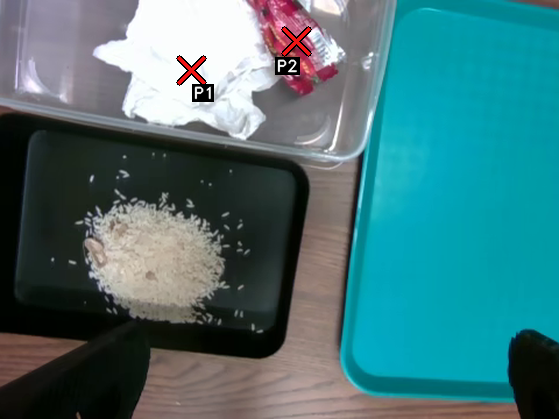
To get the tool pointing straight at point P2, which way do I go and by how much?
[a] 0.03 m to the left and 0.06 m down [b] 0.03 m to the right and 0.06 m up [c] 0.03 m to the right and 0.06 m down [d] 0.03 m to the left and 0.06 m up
[d]
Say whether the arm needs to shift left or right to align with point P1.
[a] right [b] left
[b]
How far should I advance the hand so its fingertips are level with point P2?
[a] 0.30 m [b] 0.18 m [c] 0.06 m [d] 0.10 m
[a]
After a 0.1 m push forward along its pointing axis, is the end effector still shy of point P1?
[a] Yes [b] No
[a]
